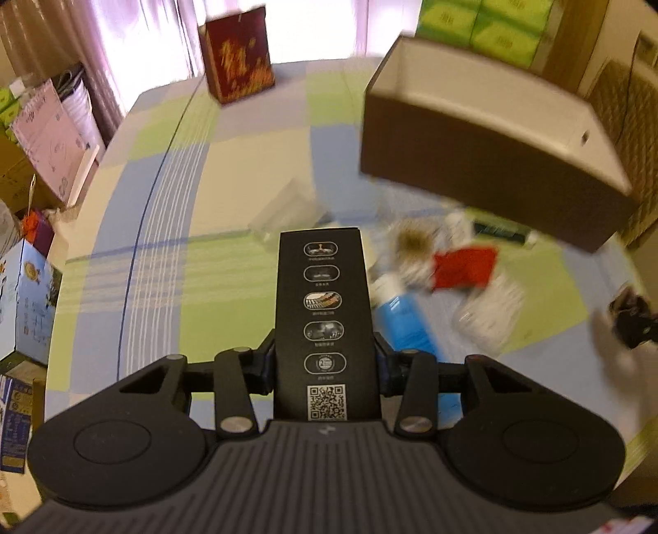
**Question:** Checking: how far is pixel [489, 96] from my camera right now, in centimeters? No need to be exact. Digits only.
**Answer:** 41

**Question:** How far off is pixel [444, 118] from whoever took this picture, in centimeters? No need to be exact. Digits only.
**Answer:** 25

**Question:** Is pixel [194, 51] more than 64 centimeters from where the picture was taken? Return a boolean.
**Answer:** True

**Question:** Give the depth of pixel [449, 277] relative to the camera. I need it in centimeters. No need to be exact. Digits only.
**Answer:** 26

